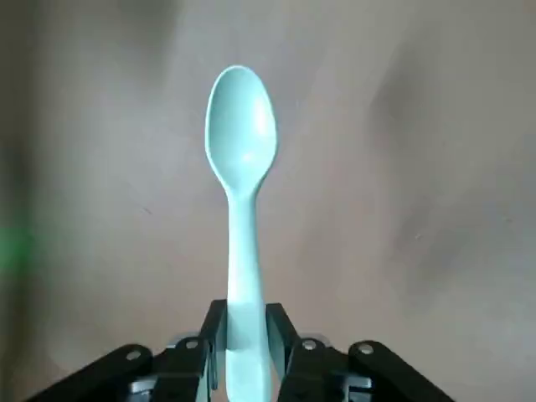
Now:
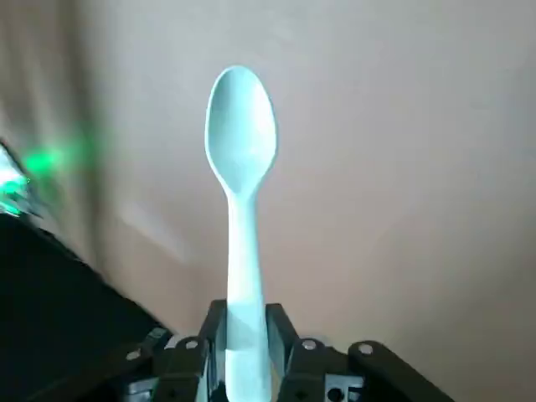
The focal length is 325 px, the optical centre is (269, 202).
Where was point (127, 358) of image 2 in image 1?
on the gripper
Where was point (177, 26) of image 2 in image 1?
[152, 129]
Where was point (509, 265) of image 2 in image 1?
out of view
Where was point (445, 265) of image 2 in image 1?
out of view
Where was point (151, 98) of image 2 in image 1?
[100, 211]
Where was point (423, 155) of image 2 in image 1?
[513, 338]
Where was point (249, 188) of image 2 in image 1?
moved
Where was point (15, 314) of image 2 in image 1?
out of view
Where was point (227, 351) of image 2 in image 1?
moved
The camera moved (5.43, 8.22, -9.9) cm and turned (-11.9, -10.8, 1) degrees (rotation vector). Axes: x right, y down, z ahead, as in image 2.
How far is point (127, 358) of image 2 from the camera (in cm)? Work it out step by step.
In image 1: it moves with the camera, so can't triangulate
Estimated depth ≈ 10.0 cm
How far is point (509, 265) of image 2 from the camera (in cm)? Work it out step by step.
In image 1: out of view, so can't triangulate
Estimated depth ≈ 28.5 cm
